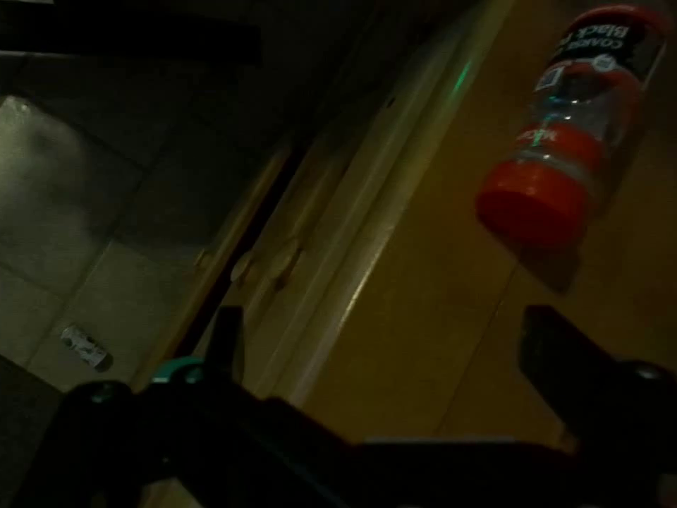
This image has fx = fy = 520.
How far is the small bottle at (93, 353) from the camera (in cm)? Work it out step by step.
Actual size: about 11.5 cm
Edge pixels: (64, 329), (109, 367)
Size in the image = sqrt((109 - 64)^2 + (367 - 329)^2) = 59 px
Depth = focal length * actual size / size in the image = 520 * 11.5 / 59 = 101.4 cm
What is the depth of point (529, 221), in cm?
27.7
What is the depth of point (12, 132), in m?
0.997
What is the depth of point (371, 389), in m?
0.277
